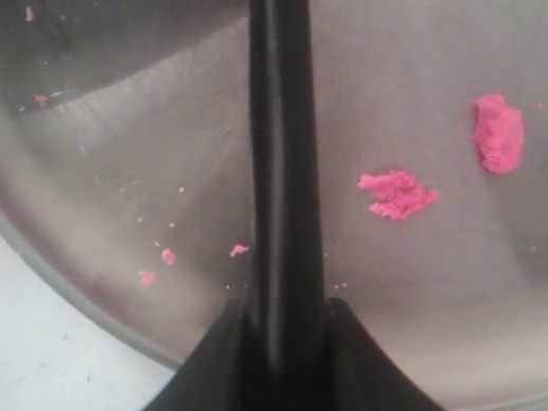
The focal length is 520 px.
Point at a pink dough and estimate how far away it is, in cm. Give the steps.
Pixel: (499, 130)
Edge pixels: (499, 93), (499, 173)
Apparent size = 173 - 93 = 80 px
Real size ≈ 2.1 cm
Distance = focal length × real size / apparent size = 520 × 2.1 / 80 = 13.7 cm
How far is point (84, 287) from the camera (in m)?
0.133
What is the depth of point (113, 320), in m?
0.133
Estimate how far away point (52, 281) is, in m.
0.132
